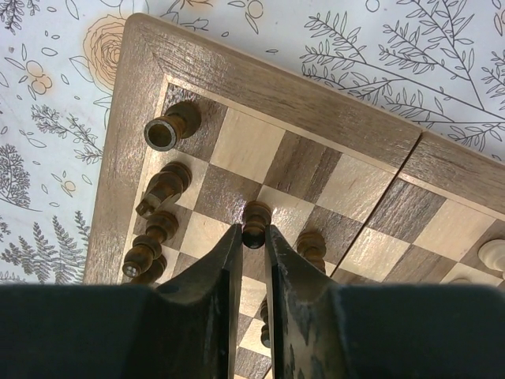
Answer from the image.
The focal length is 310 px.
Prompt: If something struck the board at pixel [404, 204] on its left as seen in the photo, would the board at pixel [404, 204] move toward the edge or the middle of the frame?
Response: the edge

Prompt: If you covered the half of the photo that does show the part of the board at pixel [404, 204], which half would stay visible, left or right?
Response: left

